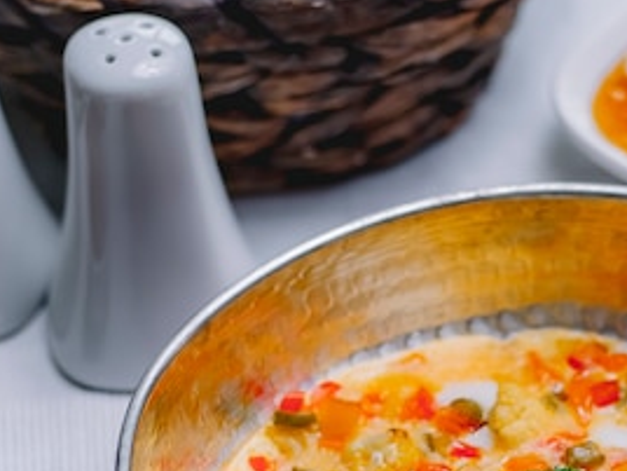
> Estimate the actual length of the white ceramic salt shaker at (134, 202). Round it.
The real-world length of the white ceramic salt shaker at (134, 202) comes to approximately 9 cm.
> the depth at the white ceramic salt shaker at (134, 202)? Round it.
The depth of the white ceramic salt shaker at (134, 202) is 62 cm.
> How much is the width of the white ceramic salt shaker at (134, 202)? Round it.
The white ceramic salt shaker at (134, 202) measures 4 cm across.
